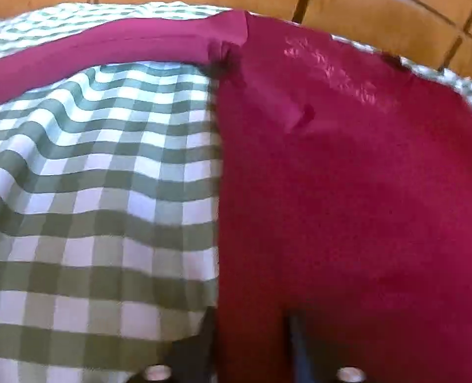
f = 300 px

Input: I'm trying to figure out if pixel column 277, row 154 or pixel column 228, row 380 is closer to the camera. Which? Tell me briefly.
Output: It looks like pixel column 228, row 380 is nearer.
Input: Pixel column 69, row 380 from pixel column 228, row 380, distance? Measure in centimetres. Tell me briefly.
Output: Roughly 6.1 cm in a straight line.
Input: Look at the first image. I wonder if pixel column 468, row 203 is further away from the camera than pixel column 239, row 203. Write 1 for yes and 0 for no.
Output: 1
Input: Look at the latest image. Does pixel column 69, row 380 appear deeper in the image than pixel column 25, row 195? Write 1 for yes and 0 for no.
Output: 0
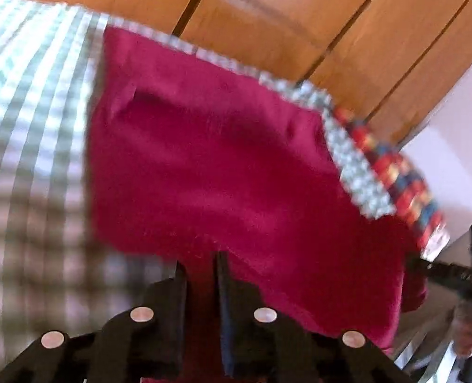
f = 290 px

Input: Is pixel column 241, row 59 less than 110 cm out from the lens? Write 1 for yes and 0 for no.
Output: 1
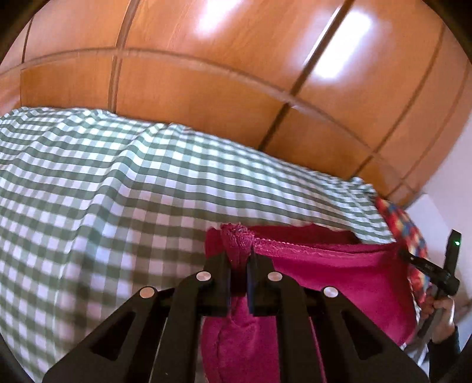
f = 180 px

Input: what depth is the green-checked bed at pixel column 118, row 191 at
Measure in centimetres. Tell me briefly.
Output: Looks like 19.1 cm.
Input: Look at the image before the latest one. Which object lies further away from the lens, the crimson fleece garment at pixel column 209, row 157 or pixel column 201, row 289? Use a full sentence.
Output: It would be the crimson fleece garment at pixel column 209, row 157.
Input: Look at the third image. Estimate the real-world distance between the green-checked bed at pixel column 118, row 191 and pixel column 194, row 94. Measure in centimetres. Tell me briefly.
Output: About 26.7 cm, straight-line.
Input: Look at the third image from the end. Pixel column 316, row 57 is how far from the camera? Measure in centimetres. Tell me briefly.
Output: About 31.0 cm from the camera.
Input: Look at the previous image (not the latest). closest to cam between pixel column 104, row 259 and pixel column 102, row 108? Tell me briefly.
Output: The nearer one is pixel column 104, row 259.
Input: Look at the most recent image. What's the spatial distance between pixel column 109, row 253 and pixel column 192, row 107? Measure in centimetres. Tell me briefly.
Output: My estimate is 33.6 cm.
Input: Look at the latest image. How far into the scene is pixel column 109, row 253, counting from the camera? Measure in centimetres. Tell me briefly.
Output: Roughly 14.7 cm.
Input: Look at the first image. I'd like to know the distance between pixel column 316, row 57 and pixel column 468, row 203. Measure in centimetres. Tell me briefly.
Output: Somewhere around 21.9 cm.
